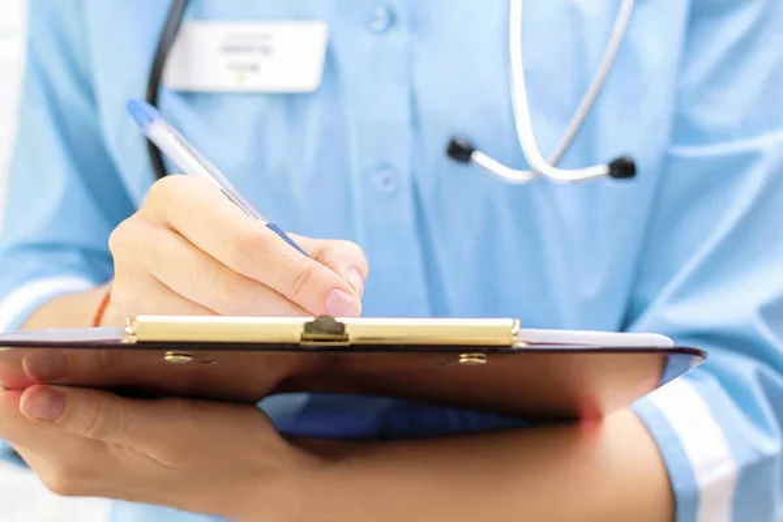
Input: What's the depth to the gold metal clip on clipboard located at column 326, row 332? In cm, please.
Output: 39 centimetres
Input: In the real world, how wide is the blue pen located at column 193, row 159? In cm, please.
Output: 1 centimetre
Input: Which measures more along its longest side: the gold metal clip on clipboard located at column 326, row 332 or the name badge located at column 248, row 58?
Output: The gold metal clip on clipboard
